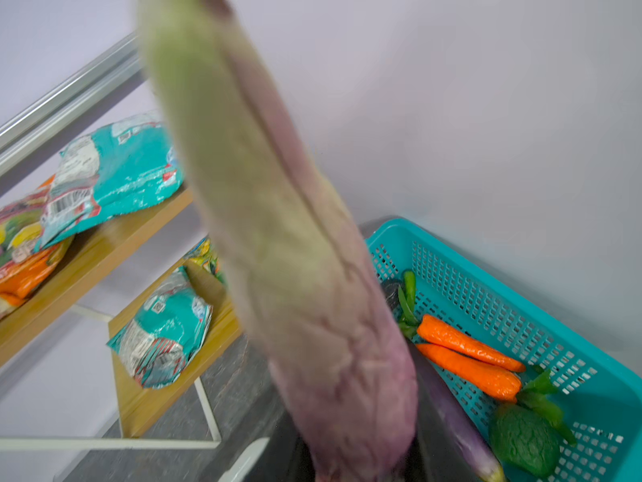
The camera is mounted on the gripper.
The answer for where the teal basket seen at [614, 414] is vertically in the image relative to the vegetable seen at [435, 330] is down.
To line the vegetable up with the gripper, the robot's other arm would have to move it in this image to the left.
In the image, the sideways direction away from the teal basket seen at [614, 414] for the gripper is left.
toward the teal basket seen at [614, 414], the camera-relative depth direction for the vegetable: closer
